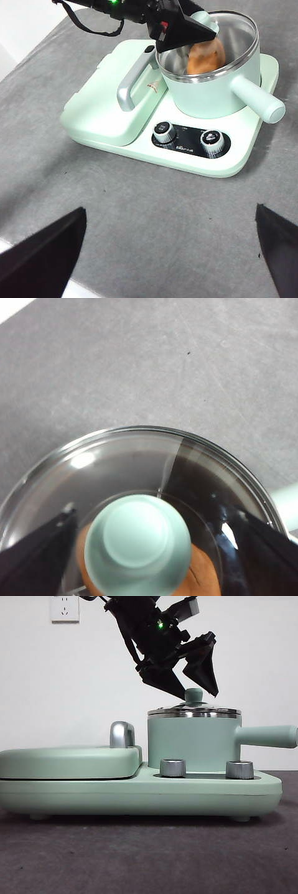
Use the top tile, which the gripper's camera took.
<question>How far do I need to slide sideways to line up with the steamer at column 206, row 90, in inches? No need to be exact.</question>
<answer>2 inches to the right.</answer>
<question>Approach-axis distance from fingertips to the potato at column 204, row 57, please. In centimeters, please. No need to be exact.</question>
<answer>34 centimeters.</answer>
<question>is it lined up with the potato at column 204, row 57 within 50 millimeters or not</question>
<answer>No.</answer>
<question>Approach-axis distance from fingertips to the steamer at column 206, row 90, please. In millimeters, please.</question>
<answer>302 millimeters.</answer>
